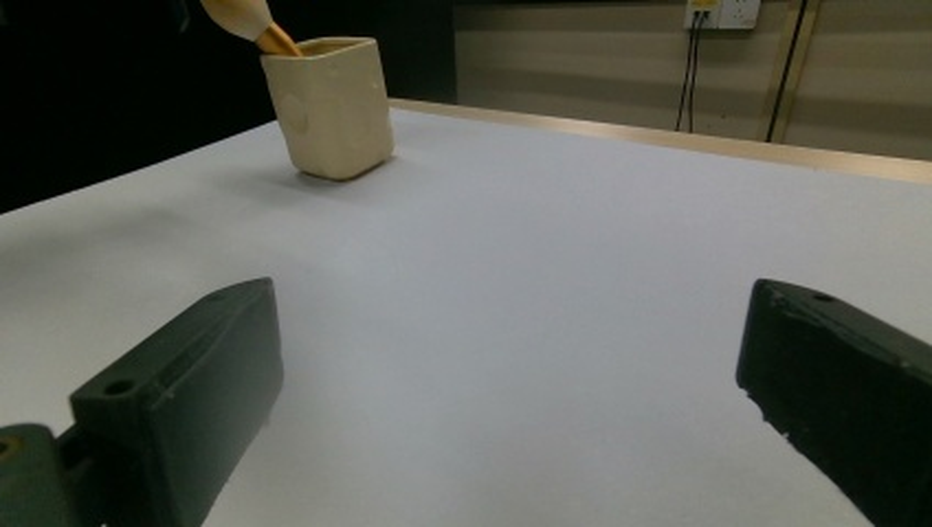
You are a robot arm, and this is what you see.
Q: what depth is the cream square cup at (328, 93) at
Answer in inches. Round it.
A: 15 inches
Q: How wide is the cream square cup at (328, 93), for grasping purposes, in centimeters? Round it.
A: 10 centimeters
